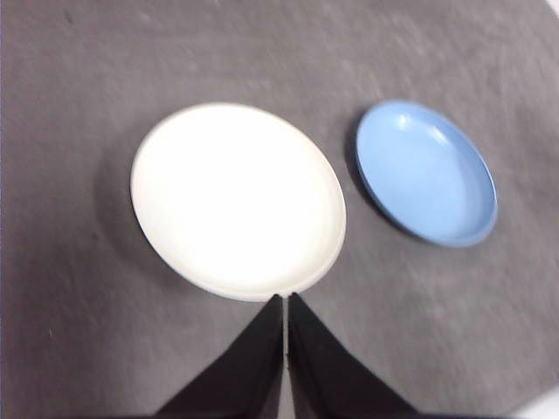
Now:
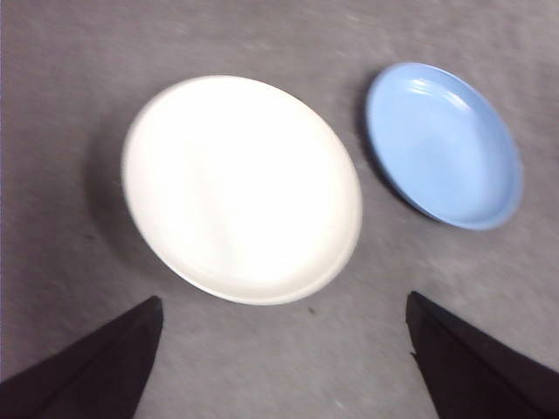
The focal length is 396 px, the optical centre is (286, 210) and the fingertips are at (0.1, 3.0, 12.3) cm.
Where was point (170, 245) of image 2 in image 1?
[168, 244]
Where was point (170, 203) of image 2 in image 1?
[171, 210]
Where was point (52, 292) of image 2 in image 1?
[56, 283]
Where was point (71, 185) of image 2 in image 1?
[82, 190]
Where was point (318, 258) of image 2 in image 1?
[304, 264]
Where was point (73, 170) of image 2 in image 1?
[86, 177]
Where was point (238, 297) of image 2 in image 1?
[226, 291]
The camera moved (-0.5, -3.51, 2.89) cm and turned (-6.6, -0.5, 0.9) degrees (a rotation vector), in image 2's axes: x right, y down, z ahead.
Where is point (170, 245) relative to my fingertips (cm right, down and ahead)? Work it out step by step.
Same point in image 1: (168, 244)
Lens distortion: small
With the camera's turn undone = (168, 244) rotated by (6.6, 0.5, -0.9) degrees = (172, 200)
Shift in y = 200 − 245 = -45 px
Pixels from centre = 200 − 210 = -10 px
Depth = (focal length × move down − pixels from centre × move ahead) ÷ shift = (396 × (-3.51) − (-10) × 2.89) ÷ (-45) = (-1389.96 − (-28.9)) ÷ (-45) = -1361.06 ÷ (-45) = 30.2 cm
Right of the camera = (x − centre x) × depth ÷ focal length = (170 − 286) × 30.2 ÷ 396 = -8.8 cm
Down from the camera = (y − centre y) × depth ÷ focal length = (245 − 210) × 30.2 ÷ 396 = 2.7 cm
From the fingertips = (right, down, depth) − fingertips = (-8.8, 2.7, 30.2) − (0.1, 3.0, 12.3) = (-8.9, -0.3, 17.9) cm
Between the fingers? no
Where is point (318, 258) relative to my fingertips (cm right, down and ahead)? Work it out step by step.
Same point in image 1: (304, 264)
Lens distortion: small
With the camera's turn undone = (304, 264) rotated by (6.6, 0.5, -0.9) degrees = (308, 218)
Shift in y = 218 − 258 = -40 px
Pixels from centre = 218 − 210 = 8 px
Depth = (focal length × move down − pixels from centre × move ahead) ÷ shift = (396 × (-3.51) − 8 × 2.89) ÷ (-40) = (-1389.96 − 23.12) ÷ (-40) = -1413.08 ÷ (-40) = 35.3 cm
Right of the camera = (x − centre x) × depth ÷ focal length = (318 − 286) × 35.3 ÷ 396 = 2.9 cm
Down from the camera = (y − centre y) × depth ÷ focal length = (258 − 210) × 35.3 ÷ 396 = 4.3 cm
From the fingertips = (right, down, depth) − fingertips = (2.9, 4.3, 35.3) − (0.1, 3.0, 12.3) = (2.8, 1.3, 23.0) cm
Between the fingers? no
